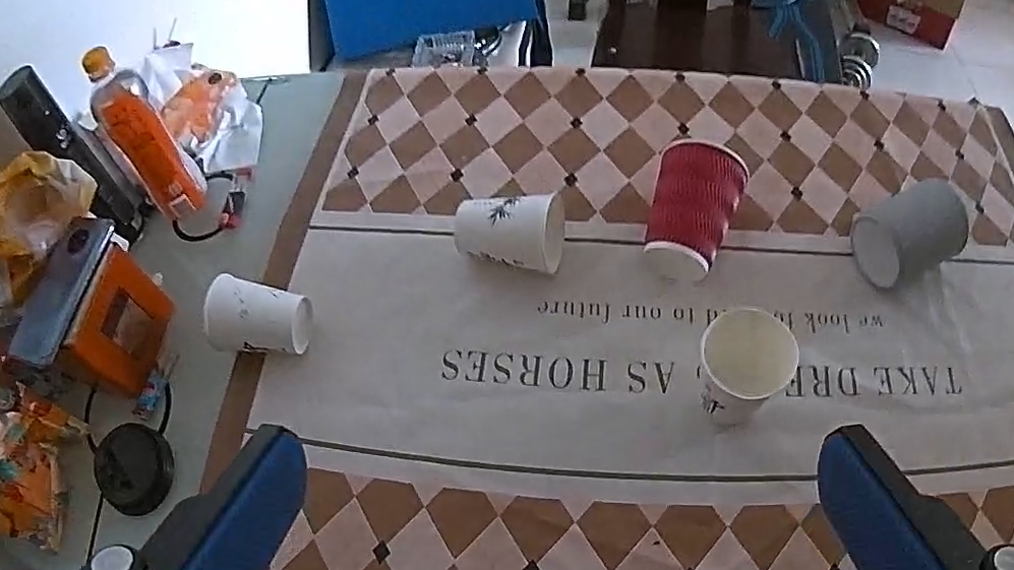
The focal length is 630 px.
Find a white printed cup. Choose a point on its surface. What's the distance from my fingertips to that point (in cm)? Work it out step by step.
Where the fingertips would meet: pixel (556, 410), depth ≈ 13.1 cm
White printed cup: pixel (511, 230), depth ≈ 54.8 cm
Forward = object depth − fingertip depth = 54.8 − 13.1 = 41.7 cm
Right of the fingertips ≈ -4.0 cm
Down from the fingertips ≈ -5.0 cm
Total distance = √(forward² + right² + down²) = √(41.7² + (-4.0)² + (-5.0)²) = 42.2 cm
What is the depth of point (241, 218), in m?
0.646
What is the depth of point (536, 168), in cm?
66.7
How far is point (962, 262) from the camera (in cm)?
57.9
